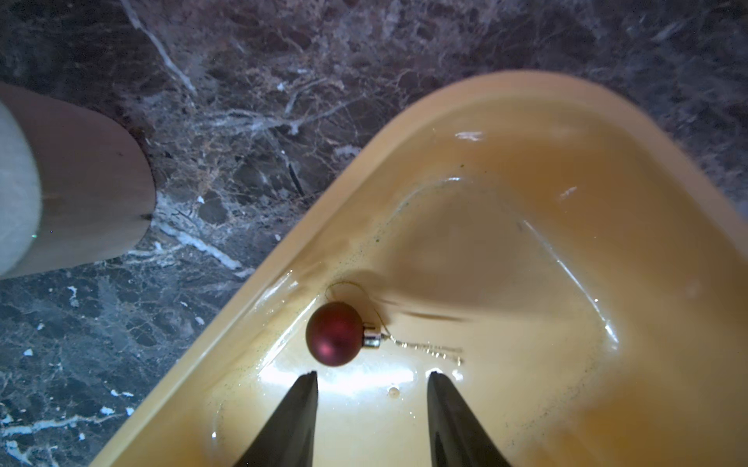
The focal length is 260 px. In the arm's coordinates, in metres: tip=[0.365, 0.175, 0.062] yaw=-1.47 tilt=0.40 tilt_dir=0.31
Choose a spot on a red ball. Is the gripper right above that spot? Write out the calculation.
Red ball: at (336, 325)
Going straight down, the gripper lands at: (379, 336)
Error right in the image ≈ -0.019 m
Error up in the image ≈ 0.012 m
Image right, in the arm's axes = (cos(yaw), sin(yaw)) = (cos(-1.47), sin(-1.47)) = (0.101, -0.995)
Image up, in the arm's axes = (-sin(yaw), cos(yaw)) = (0.995, 0.101)
Move = error right × image right + error up × image up = -0.019 × (0.101, -0.995) + 0.012 × (0.995, 0.101) = (0.010, 0.020) m
Goal = tip + move = (0.365, 0.175) + (0.010, 0.020) = (0.375, 0.195) m
Length of the move = √(0.010² + 0.020²) = 0.022 m
Lined up (within 0.02 m)? 0.022 ≥ 0.02, so no
